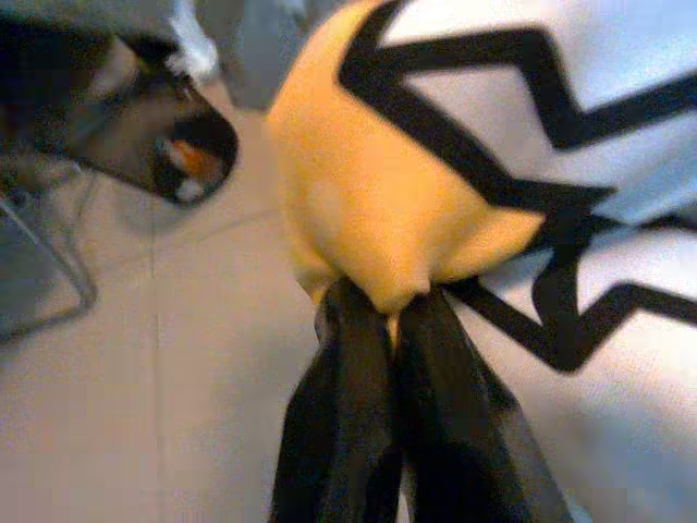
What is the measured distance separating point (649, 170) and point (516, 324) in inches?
1.34

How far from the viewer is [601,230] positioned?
7.9 centimetres

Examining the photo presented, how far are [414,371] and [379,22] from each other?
58mm

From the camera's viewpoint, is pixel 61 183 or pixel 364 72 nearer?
pixel 364 72

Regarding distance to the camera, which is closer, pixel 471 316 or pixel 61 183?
pixel 471 316

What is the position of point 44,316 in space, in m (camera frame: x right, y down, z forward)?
(-0.611, 0.113, 0.891)

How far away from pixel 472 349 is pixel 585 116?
0.04 m

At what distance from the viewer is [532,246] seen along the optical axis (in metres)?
0.08

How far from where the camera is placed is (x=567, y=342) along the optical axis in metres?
0.08

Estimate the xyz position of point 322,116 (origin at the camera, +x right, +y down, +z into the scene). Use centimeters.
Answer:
(-0.4, -2.4, 7.4)

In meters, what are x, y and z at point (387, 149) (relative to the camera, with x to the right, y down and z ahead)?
(0.006, -0.018, 0.071)

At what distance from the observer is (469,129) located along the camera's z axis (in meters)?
0.07

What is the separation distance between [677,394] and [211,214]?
2.761 feet

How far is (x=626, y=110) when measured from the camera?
0.07 meters

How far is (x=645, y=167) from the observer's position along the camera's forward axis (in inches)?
2.76

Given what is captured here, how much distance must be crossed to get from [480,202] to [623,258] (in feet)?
0.10

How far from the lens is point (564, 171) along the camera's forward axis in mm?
72

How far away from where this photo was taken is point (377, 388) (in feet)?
0.21

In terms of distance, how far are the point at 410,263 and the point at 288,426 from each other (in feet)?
0.10

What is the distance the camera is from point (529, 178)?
7.3 centimetres
